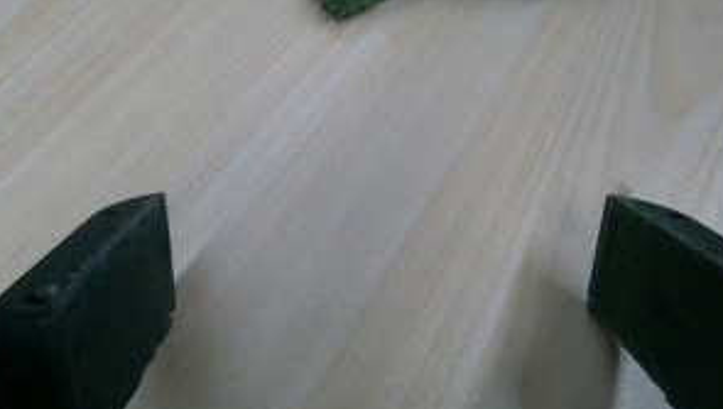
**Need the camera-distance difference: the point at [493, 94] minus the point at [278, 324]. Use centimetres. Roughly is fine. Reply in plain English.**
It's 3 centimetres deeper.

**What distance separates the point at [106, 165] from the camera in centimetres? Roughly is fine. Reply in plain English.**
The point at [106, 165] sits about 11 centimetres away.

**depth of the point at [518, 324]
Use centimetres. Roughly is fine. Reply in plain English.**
Around 10 centimetres.

